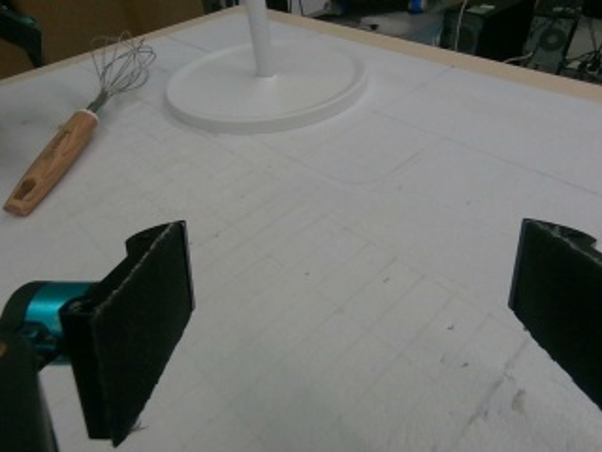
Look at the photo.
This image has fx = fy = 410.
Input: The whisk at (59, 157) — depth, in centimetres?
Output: around 33.2 centimetres
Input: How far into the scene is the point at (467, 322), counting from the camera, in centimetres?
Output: around 20.0 centimetres
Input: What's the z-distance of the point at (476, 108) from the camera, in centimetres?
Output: around 36.1 centimetres
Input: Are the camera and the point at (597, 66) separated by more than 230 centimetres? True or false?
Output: false
